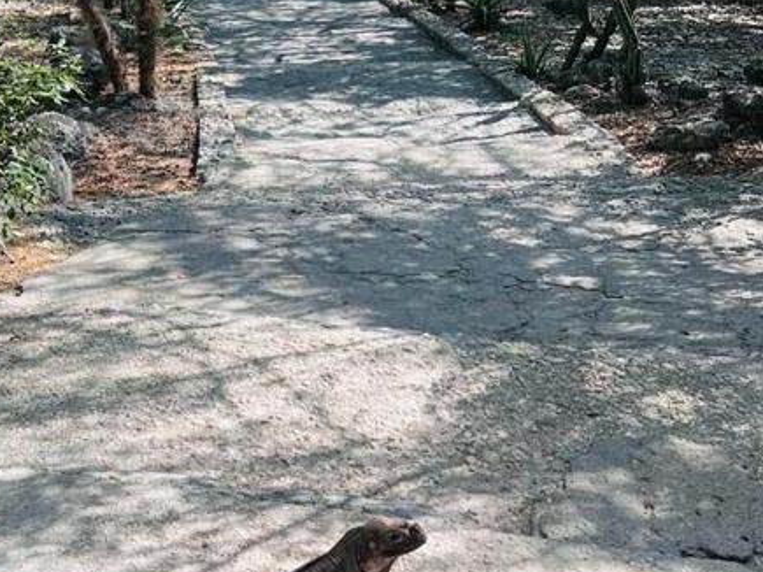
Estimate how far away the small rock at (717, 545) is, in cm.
500.0
